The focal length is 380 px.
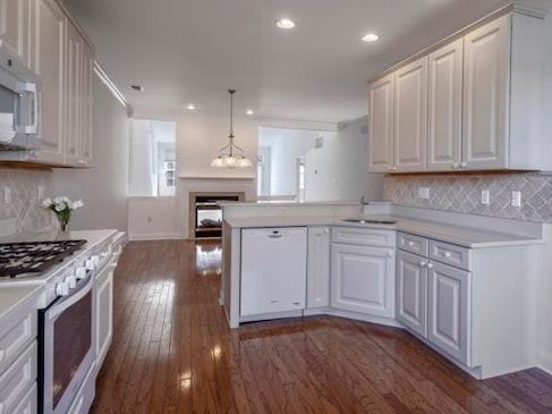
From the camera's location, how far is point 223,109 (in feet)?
23.7

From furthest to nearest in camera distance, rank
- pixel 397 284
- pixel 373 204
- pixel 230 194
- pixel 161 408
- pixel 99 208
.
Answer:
pixel 230 194 > pixel 99 208 > pixel 373 204 > pixel 397 284 > pixel 161 408

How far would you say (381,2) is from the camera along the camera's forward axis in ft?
8.77

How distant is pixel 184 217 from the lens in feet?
25.8

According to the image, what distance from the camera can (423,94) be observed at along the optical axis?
3.02 m

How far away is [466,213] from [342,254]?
1.09 metres

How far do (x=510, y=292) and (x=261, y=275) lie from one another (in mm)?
1865

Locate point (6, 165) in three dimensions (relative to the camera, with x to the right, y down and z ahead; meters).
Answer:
(-1.62, -0.25, 2.42)

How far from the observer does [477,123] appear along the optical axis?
249 cm

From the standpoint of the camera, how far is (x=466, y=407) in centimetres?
198

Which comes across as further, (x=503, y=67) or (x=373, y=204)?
(x=373, y=204)

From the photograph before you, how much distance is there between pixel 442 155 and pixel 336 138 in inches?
231

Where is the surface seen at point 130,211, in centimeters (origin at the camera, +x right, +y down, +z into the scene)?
(-282, 9, 766)

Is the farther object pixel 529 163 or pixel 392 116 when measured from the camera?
pixel 392 116

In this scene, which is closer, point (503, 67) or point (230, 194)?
point (503, 67)

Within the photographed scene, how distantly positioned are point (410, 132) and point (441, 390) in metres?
2.04

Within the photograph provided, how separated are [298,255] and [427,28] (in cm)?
224

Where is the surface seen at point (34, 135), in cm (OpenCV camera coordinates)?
(-95, -28, 157)

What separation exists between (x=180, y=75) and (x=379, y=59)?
97.2 inches

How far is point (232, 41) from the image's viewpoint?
142 inches

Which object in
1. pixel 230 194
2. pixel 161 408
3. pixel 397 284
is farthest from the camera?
pixel 230 194

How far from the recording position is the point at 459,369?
7.84 ft

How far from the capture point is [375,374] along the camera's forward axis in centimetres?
236
